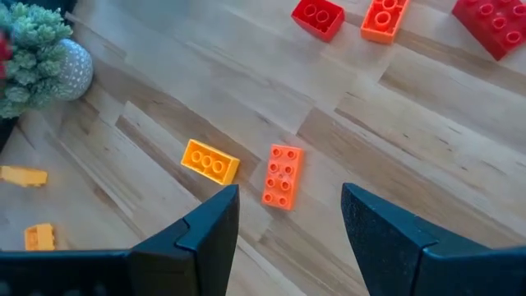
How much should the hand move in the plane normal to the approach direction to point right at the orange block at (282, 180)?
Right 0.5 cm and down 7.2 cm.
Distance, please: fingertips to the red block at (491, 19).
25.3 cm.
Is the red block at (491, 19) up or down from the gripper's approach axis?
Up.
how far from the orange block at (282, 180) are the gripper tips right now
16.9 cm.
